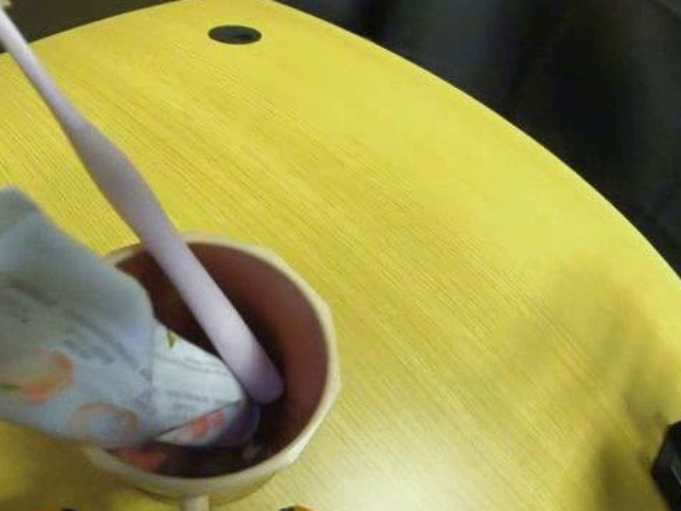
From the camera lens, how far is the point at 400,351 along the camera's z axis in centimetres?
24.2

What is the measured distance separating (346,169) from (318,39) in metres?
0.225

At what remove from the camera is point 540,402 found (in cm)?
25.2

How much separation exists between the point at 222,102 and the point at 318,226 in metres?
0.146

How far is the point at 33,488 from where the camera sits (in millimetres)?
143

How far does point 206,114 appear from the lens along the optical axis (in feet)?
1.048

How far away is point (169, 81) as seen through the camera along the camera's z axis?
337mm

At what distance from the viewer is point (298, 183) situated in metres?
0.297

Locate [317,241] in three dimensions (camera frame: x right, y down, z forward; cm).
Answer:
(-1.3, -1.0, 27.1)

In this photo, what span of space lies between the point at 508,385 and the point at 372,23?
26.67 inches

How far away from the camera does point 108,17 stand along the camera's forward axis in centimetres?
37.6

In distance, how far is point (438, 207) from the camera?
318 mm

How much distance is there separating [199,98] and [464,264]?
0.235m

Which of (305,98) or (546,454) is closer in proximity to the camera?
(546,454)

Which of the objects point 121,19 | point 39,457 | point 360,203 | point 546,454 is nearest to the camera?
point 39,457

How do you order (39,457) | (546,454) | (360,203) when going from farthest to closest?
(360,203), (546,454), (39,457)

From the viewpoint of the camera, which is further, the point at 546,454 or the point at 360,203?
the point at 360,203

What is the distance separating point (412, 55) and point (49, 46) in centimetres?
54.0

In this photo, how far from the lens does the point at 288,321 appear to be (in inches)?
6.00

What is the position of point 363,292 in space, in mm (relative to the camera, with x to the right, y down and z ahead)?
(13, 23, 258)

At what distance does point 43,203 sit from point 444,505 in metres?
0.300

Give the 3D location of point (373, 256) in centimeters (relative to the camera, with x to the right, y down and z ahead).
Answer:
(2.0, 0.1, 27.6)
